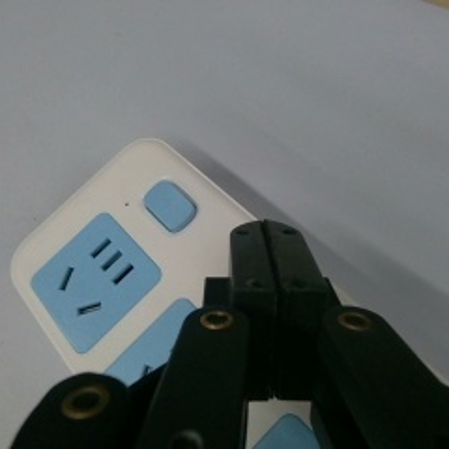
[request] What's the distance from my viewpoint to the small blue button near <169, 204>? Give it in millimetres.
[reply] 130 millimetres
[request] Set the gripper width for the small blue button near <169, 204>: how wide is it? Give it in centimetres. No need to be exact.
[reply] 1 centimetre
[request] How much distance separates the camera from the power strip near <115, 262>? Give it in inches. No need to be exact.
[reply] 5 inches
